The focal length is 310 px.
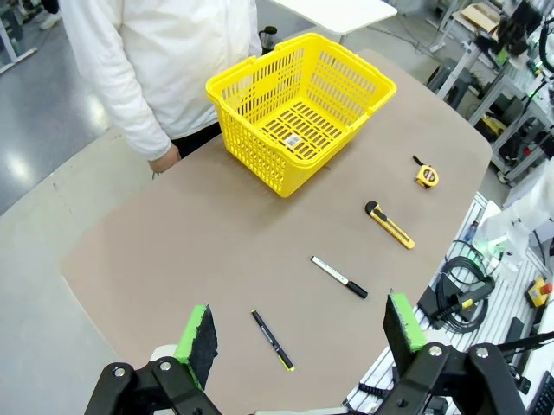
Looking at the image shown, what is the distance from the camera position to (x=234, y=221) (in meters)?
0.64

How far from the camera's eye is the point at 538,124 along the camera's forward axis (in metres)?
1.68

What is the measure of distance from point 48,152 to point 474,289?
221.5 cm

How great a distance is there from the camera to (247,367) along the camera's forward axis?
51.5 cm

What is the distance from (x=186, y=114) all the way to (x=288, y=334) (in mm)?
536

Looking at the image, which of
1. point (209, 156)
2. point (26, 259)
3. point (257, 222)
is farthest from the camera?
point (26, 259)

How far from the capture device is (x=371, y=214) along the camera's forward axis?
0.68 m

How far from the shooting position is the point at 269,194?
0.68 meters

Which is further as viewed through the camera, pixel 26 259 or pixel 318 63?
pixel 26 259

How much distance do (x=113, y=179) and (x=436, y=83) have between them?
2.40 metres

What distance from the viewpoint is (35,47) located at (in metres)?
2.00

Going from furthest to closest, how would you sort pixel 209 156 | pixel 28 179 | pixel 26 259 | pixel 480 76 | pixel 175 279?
pixel 480 76 > pixel 28 179 > pixel 26 259 > pixel 209 156 > pixel 175 279

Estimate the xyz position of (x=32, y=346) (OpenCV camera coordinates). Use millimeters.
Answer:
(-1177, 653, 1084)

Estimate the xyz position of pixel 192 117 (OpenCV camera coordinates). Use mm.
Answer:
(-201, -229, 719)

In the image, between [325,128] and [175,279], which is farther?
[325,128]

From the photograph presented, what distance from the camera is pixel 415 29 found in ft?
9.84

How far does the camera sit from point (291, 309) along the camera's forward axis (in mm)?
575

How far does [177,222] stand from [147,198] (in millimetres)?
88

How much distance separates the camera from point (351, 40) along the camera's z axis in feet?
8.48

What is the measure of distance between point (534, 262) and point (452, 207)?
56.6 centimetres

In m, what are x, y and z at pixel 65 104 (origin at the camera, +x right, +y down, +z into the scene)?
(-1.459, -0.745, 1.742)

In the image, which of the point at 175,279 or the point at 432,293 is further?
the point at 432,293

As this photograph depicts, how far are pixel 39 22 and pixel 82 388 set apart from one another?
3392 millimetres
